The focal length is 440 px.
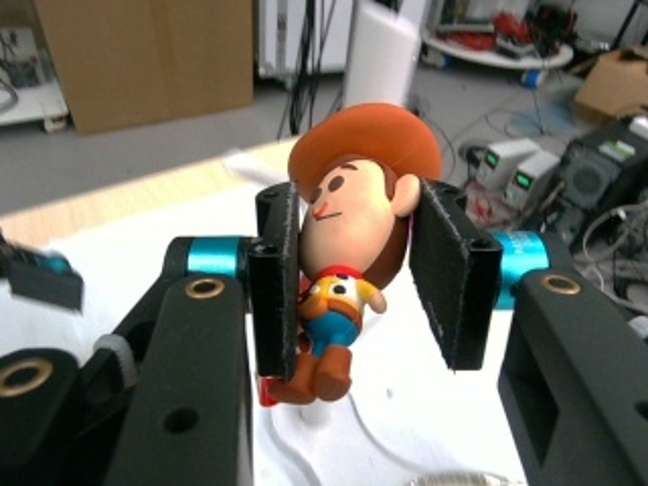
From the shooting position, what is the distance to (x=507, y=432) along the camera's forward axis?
0.299m

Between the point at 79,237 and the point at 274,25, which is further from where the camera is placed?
the point at 274,25

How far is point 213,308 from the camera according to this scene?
0.067m

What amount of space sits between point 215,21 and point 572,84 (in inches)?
83.20

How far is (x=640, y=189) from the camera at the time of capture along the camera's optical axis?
1.375 m

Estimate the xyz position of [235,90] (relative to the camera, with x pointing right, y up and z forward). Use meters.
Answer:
(-0.391, 0.679, 1.948)

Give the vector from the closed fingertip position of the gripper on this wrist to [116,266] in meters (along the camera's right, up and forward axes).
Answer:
(-0.192, -0.014, 0.276)

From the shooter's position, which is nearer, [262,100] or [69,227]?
[69,227]

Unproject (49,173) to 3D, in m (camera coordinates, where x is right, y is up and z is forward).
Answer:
(-0.977, 0.249, 1.552)

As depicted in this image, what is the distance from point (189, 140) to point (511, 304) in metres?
1.855

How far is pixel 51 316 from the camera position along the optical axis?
34.3cm

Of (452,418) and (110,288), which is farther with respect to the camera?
(110,288)

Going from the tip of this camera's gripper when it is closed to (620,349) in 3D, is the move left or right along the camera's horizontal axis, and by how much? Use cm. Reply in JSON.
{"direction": "right", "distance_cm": 3.1}

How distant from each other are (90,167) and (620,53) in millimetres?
2535

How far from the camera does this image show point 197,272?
83mm

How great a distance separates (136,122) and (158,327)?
1.967 meters

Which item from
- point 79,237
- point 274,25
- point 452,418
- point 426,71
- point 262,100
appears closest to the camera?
point 452,418

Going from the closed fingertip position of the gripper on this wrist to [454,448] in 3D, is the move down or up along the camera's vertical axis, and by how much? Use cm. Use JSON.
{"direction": "down", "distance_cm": 12.6}

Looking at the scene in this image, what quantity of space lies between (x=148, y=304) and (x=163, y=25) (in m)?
1.851

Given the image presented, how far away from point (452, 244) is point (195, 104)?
199.3cm

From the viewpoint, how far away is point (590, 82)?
2165 mm

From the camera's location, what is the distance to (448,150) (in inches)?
75.77

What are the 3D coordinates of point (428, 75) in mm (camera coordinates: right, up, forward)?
(600, 962, 2530)

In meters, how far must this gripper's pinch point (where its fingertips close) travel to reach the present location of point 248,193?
0.389

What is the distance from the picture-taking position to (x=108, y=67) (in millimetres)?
1624

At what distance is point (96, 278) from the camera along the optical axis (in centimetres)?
37.6

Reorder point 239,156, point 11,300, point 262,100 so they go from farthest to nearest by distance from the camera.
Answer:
point 262,100 → point 239,156 → point 11,300
